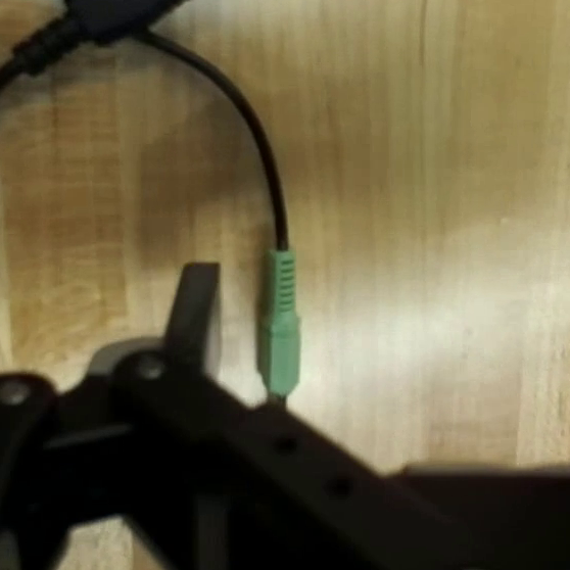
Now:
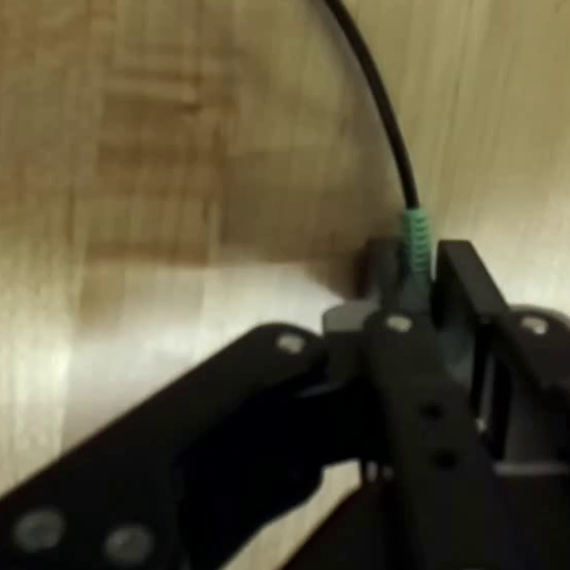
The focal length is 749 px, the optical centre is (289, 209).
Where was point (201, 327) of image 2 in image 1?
hidden
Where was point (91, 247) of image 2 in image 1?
hidden
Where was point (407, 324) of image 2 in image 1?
on the gripper
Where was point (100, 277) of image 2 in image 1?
hidden
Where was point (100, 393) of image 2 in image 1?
out of view
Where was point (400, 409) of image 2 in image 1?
on the gripper
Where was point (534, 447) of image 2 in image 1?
on the gripper
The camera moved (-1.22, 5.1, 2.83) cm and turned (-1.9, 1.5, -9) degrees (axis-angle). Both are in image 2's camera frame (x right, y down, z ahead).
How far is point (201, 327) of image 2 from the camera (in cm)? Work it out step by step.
Same point in image 1: hidden, so can't triangulate
Depth by eye ≈ 17.3 cm
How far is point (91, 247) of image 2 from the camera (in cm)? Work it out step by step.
Same point in image 1: hidden, so can't triangulate
Depth by eye ≈ 16.2 cm
